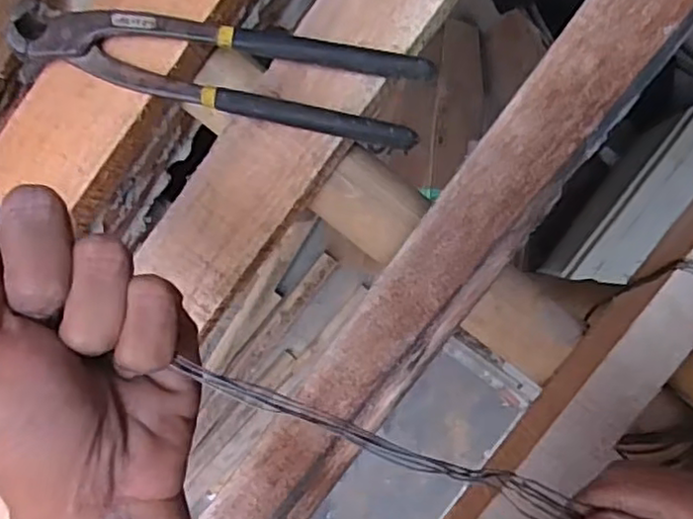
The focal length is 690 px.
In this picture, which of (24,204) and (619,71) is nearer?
(24,204)

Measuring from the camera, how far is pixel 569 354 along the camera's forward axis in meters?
0.432

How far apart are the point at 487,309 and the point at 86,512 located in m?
0.294

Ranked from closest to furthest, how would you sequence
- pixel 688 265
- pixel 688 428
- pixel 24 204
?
pixel 24 204 → pixel 688 265 → pixel 688 428

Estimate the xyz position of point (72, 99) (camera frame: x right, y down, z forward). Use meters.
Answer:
(-0.149, -0.086, 0.386)

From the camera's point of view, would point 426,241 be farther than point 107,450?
Yes

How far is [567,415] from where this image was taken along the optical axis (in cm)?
38.4

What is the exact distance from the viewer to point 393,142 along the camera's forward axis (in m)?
0.371

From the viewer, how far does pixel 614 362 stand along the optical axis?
38.3cm

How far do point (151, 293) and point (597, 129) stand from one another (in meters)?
0.282

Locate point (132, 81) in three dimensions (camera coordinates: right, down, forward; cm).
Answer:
(-11.3, -9.4, 37.8)

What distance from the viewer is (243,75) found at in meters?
0.429

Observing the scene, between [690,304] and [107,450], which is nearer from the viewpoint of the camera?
[107,450]

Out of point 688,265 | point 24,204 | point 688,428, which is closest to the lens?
point 24,204

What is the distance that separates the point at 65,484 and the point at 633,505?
160 mm

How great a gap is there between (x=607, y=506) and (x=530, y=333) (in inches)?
9.75

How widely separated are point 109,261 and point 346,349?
21.3 centimetres

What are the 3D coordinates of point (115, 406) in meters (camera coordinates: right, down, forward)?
(-0.068, 0.044, 0.203)

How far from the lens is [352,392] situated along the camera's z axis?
1.299ft

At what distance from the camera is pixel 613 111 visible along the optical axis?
15.29 inches

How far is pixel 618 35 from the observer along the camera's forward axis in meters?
0.384

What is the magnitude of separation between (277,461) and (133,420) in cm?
20.4

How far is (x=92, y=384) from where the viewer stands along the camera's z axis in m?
0.198
